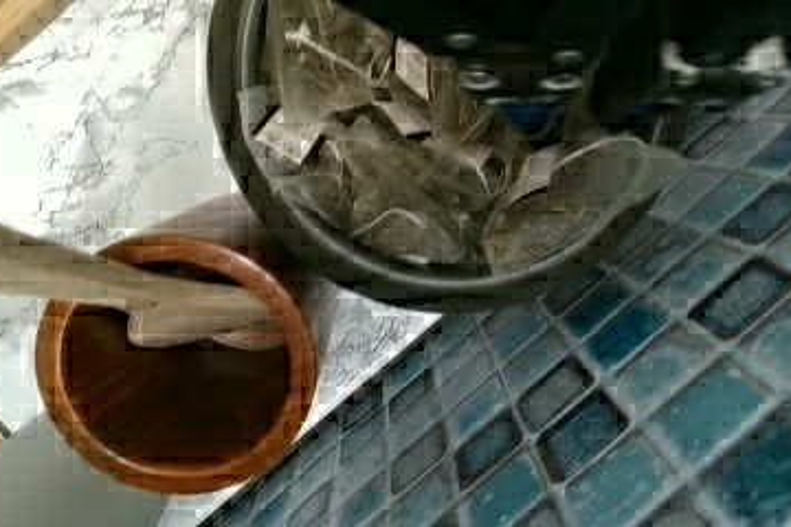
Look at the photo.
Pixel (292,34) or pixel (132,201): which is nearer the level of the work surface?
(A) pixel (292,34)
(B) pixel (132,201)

B

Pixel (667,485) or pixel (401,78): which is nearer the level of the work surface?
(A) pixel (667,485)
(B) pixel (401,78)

B

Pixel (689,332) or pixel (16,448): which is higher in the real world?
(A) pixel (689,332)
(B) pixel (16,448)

A

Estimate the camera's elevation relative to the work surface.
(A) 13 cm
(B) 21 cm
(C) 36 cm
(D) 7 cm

C

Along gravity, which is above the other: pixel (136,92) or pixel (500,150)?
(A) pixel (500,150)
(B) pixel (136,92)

A

